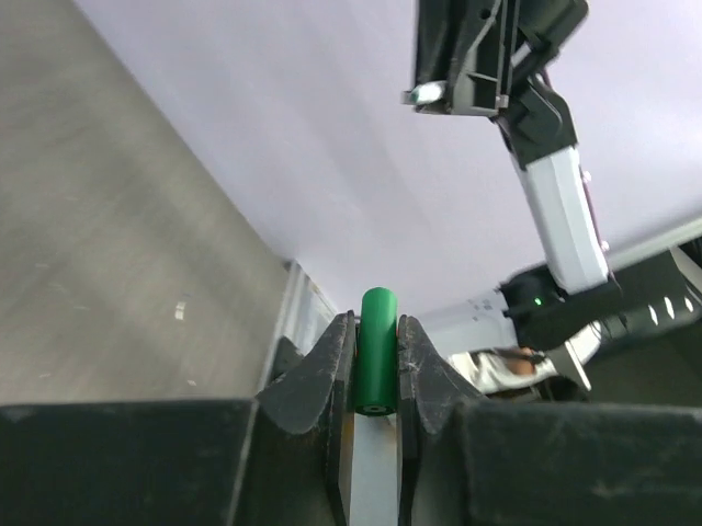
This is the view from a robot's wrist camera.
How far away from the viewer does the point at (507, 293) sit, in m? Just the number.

0.588

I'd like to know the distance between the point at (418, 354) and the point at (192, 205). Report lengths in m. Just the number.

0.657

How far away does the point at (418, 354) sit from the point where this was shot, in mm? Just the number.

104

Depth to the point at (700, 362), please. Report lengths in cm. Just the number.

402.9

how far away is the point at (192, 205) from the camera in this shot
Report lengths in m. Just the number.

0.705

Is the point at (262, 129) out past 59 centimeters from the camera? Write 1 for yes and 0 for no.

1

